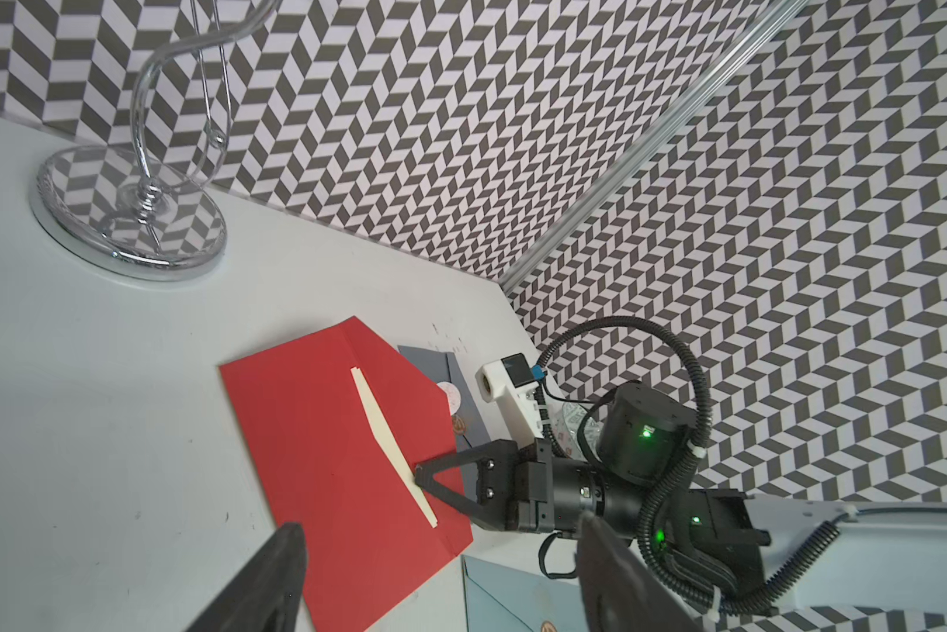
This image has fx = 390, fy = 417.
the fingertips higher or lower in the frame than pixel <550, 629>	higher
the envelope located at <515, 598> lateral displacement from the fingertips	right 9 centimetres
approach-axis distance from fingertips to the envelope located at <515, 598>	17 centimetres
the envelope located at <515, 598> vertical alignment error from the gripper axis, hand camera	down 34 centimetres
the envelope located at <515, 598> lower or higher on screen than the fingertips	lower
